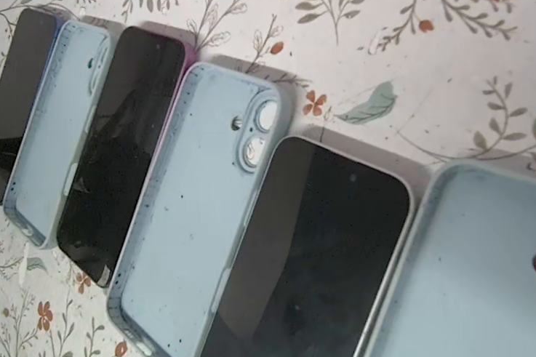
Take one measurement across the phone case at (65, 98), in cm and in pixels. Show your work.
Actual span ≈ 15.2 cm
Edge pixels: (25, 233), (88, 24)
Span in pixels = √((88 - 25)² + (233 - 24)²) = 218 px
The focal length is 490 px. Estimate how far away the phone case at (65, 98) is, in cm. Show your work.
Depth = focal length · actual span / span in pixels = 490 · 15.2 / 218 = 34.2 cm
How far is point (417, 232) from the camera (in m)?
0.186
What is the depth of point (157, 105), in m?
0.286
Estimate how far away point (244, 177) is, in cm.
24.8
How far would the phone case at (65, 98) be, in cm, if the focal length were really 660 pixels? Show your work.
Depth = focal length · actual span / span in pixels = 660 · 15.2 / 218 = 46.0 cm
